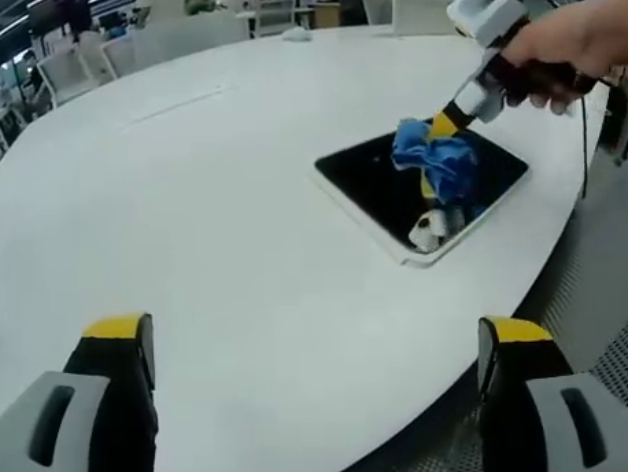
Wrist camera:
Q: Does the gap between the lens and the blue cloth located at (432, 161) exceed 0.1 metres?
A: yep
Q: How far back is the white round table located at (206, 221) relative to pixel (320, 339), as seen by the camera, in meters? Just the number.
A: 0.086
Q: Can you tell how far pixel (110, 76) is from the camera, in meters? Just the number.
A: 1.404
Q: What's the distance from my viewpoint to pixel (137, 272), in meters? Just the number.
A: 0.234
